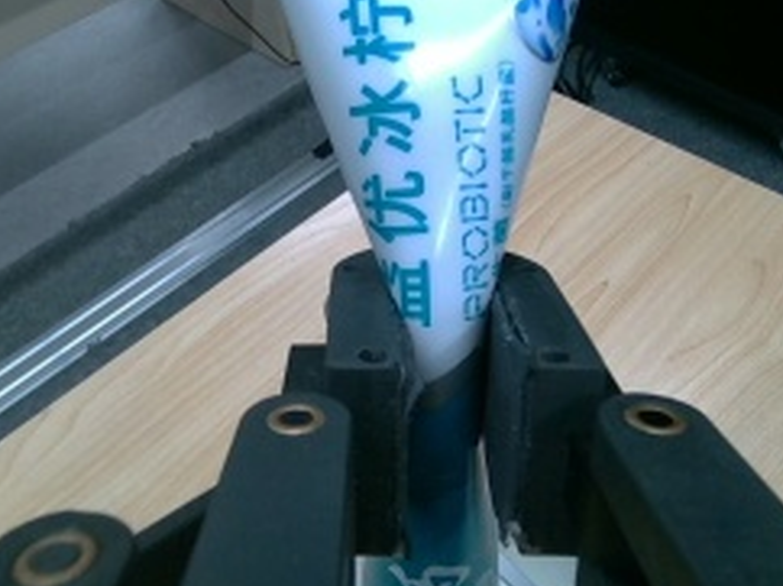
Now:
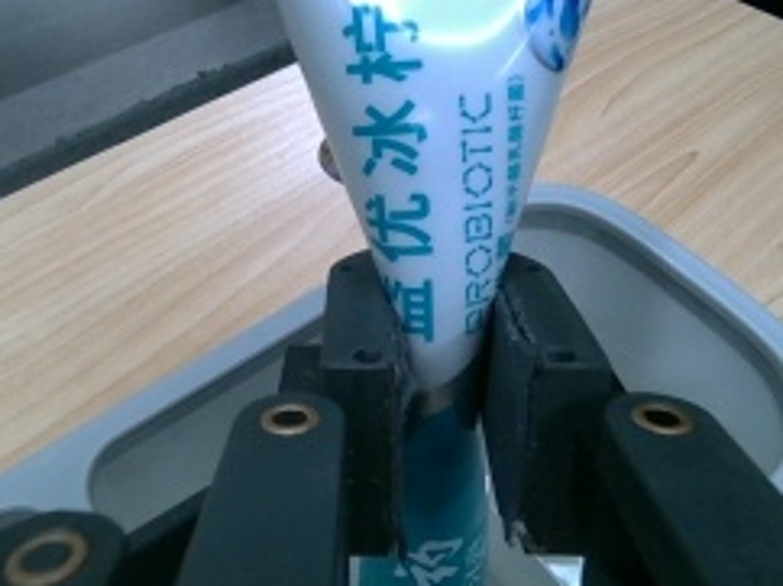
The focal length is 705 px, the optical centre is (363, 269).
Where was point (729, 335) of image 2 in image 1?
hidden
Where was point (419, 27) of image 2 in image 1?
moved
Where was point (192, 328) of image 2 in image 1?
hidden
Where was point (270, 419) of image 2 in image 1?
on the gripper
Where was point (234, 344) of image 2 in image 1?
hidden
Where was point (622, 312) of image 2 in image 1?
hidden
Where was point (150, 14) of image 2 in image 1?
[139, 89]
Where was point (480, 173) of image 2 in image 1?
moved
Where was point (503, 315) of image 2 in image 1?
on the gripper
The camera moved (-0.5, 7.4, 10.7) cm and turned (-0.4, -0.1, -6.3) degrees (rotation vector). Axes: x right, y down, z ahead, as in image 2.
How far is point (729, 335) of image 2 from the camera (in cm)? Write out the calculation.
In image 1: hidden, so can't triangulate
Depth ≈ 12.8 cm
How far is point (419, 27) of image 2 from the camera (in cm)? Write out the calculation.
In image 1: it moved, so can't triangulate
Depth ≈ 6.9 cm
